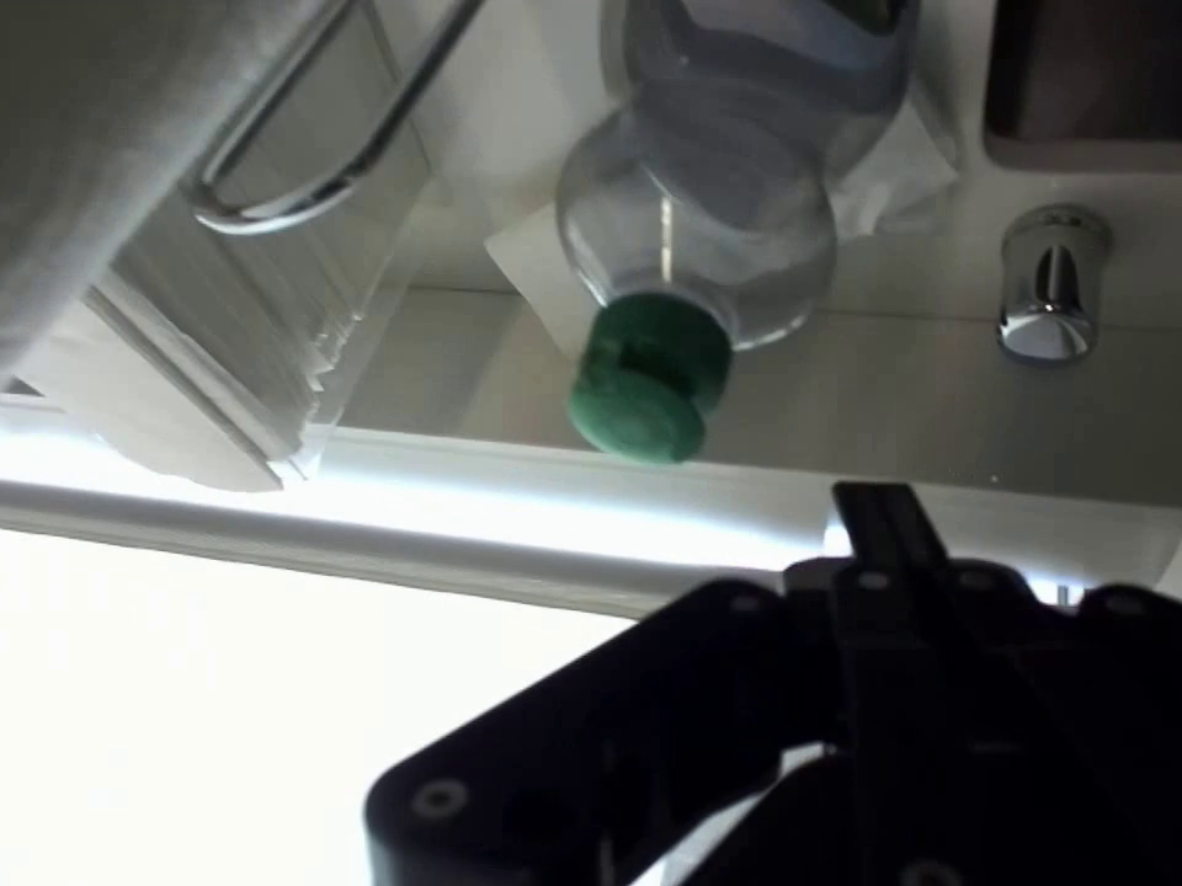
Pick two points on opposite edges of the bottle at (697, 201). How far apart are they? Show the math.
Actual size ≈ 6.4 cm
Edges: (570, 152), (835, 255)
Size in the image = sqrt((835 - 570)^2 + (255 - 152)^2) = 284 px
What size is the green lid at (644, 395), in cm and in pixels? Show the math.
Actual size ≈ 3.4 cm
Edges: (625, 456), (677, 297)
Size in the image = sqrt((677 - 625)^2 + (456 - 297)^2) = 167 px
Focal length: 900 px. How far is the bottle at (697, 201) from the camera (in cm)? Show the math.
Depth = focal length * actual size / size in the image = 900 * 6.4 / 284 = 20.3 cm
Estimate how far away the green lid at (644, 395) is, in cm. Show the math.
Depth = focal length * actual size / size in the image = 900 * 3.4 / 167 = 18.3 cm
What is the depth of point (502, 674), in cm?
53.5
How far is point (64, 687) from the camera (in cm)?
57.1
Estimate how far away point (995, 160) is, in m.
0.390
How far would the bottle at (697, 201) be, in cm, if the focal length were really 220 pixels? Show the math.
Depth = focal length * actual size / size in the image = 220 * 6.4 / 284 = 5.0 cm
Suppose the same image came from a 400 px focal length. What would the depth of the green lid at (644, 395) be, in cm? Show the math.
Depth = focal length * actual size / size in the image = 400 * 3.4 / 167 = 8.1 cm
